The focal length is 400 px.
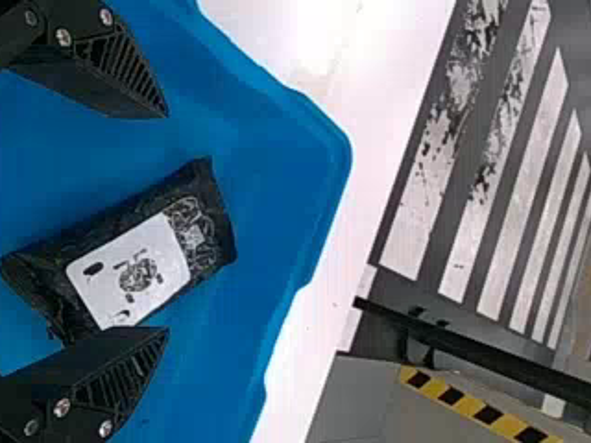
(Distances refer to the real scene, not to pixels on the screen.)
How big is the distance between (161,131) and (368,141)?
243 mm

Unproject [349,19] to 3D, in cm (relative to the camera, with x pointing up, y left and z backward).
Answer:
(20.1, -5.4, -39.5)

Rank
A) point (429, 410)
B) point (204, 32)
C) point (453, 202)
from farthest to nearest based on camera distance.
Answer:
1. point (453, 202)
2. point (429, 410)
3. point (204, 32)

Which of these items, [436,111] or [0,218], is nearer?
[0,218]

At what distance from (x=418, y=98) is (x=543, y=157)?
11.552 feet

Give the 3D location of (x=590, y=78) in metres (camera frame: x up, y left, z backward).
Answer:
(1.456, -2.991, -3.917)

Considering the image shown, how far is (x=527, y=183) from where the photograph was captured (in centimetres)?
319.5

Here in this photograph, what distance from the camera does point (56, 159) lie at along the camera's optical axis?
0.797 ft

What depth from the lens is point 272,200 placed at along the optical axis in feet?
1.09

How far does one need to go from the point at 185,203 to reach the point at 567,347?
7.09 m

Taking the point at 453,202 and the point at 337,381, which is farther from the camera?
the point at 453,202

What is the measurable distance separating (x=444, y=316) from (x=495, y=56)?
5.406 ft

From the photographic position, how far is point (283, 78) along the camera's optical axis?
0.35 meters

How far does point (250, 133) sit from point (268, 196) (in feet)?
0.17

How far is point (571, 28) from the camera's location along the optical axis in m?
3.24

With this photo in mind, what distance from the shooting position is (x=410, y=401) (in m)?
2.15

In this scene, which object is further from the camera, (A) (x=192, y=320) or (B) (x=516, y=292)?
(B) (x=516, y=292)

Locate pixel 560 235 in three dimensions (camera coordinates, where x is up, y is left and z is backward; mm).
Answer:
(-155, -2939, -4308)

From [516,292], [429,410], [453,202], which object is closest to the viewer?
[429,410]

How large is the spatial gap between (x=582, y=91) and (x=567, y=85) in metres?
0.56

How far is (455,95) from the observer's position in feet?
6.93

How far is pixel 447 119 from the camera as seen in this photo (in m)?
2.11

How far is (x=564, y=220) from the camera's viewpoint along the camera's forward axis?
13.995 feet
